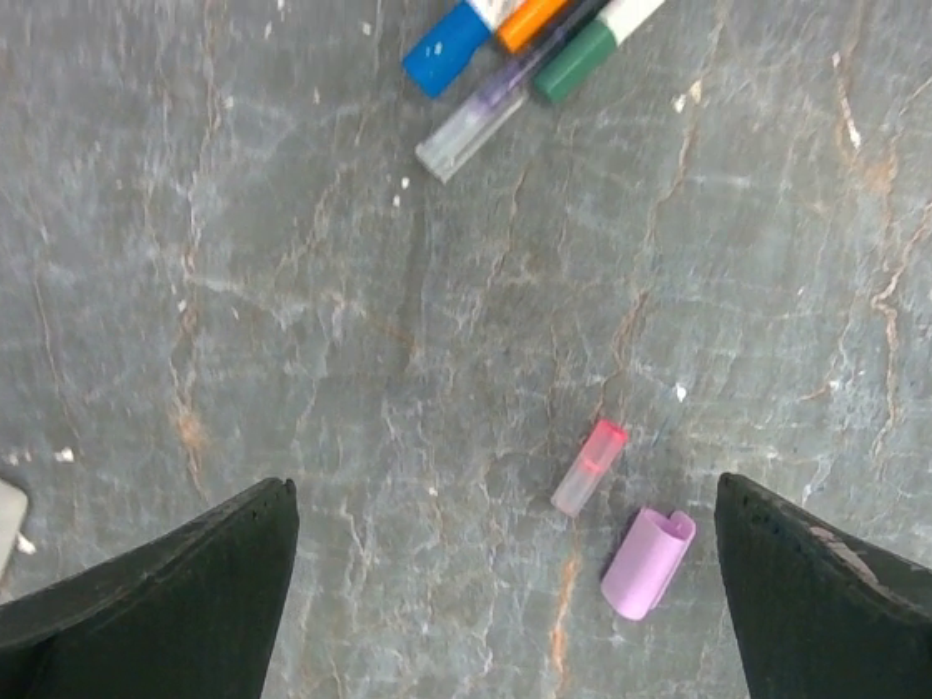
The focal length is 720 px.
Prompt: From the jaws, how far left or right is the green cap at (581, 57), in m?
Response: It comes to 0.027 m right.

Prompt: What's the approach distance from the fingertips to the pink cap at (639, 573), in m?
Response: Roughly 0.044 m.

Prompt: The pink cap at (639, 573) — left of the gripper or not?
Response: No.

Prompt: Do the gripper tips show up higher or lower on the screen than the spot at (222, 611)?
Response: In the 2D image, the gripper tips appear higher than the spot at (222, 611).

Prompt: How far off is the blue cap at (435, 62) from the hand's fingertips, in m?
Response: approx 0.163 m

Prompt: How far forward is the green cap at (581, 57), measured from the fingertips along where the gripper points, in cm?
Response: 17.0 cm forward.

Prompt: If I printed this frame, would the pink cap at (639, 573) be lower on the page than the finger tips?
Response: Yes.

